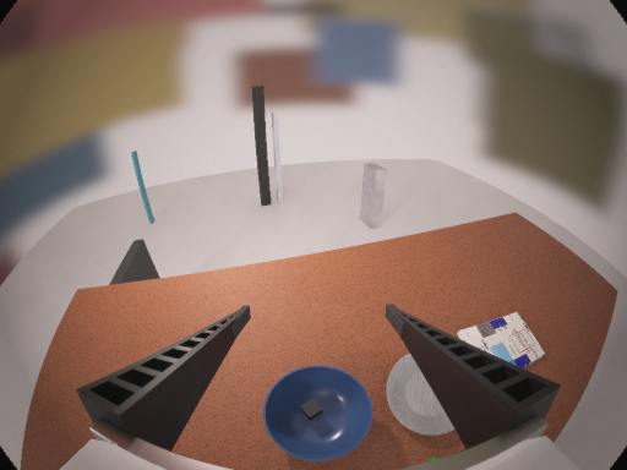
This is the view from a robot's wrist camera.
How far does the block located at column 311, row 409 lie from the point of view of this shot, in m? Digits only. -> 0.257
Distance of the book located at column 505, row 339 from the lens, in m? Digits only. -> 0.326
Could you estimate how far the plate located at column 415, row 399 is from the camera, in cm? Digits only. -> 27.3
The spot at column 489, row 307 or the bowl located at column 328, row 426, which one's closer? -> bowl located at column 328, row 426
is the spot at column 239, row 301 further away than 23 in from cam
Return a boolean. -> False
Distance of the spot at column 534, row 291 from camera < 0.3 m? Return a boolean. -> False
